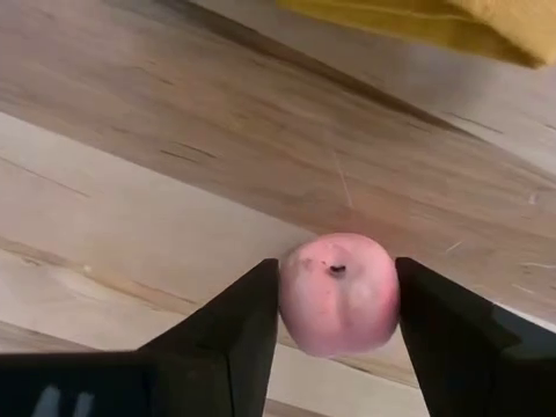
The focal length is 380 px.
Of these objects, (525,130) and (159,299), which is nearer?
(525,130)

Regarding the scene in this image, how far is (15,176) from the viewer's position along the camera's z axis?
0.106 m

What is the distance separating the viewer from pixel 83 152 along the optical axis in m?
0.099

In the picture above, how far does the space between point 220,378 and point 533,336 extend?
0.051 meters

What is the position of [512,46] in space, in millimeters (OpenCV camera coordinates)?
(42, -29, 64)

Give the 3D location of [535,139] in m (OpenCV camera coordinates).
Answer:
(0.060, -0.016, 0.083)

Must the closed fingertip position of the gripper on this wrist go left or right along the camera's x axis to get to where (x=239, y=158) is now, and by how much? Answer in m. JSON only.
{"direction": "left", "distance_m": 0.028}

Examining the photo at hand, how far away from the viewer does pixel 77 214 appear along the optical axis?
11.1 cm

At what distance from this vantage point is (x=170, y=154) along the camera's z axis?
9.6cm

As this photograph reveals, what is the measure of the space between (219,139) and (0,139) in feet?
0.185

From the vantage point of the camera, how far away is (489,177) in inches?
3.50

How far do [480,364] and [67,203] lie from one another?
0.353 feet

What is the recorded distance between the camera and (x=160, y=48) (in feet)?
0.271

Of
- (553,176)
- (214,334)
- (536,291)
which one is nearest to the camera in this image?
(214,334)

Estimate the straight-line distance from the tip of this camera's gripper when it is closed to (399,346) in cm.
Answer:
4.2

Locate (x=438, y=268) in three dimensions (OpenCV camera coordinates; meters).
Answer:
(0.047, 0.017, 0.106)

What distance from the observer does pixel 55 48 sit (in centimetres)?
8.5

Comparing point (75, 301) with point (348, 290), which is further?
point (75, 301)

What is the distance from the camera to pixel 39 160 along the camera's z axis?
102 mm

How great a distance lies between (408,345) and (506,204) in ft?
0.145

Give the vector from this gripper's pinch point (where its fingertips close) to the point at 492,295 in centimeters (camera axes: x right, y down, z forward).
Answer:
(4.7, 0.8, 0.2)

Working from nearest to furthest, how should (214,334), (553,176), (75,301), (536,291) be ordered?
1. (214,334)
2. (553,176)
3. (536,291)
4. (75,301)

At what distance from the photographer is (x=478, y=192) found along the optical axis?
92 millimetres

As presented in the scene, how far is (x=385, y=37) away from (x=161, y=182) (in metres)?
0.065

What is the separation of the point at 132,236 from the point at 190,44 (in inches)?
2.30

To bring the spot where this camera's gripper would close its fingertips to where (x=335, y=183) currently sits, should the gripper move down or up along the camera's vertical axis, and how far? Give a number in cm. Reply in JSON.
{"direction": "up", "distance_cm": 2.5}
